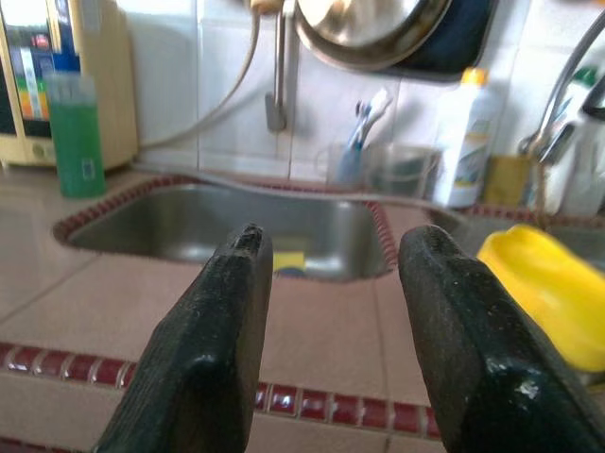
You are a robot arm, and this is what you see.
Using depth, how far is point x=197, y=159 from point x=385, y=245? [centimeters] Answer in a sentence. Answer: The actual distance between point x=197, y=159 and point x=385, y=245 is close to 45.4 centimeters.
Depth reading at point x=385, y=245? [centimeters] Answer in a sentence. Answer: From where the picture was taken, point x=385, y=245 is about 49.8 centimeters away.
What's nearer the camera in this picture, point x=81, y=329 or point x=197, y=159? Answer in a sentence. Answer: Looking at point x=81, y=329 and point x=197, y=159, the camera sits closer to point x=81, y=329.
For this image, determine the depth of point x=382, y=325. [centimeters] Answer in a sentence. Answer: Point x=382, y=325 appears at a camera distance of 31.4 centimeters.
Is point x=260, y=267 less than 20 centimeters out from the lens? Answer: Yes
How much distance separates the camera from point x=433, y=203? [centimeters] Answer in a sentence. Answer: Point x=433, y=203 sits 65.5 centimeters from the camera.
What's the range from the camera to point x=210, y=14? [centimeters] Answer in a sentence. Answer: Looking through the camera, point x=210, y=14 is about 68.8 centimeters away.
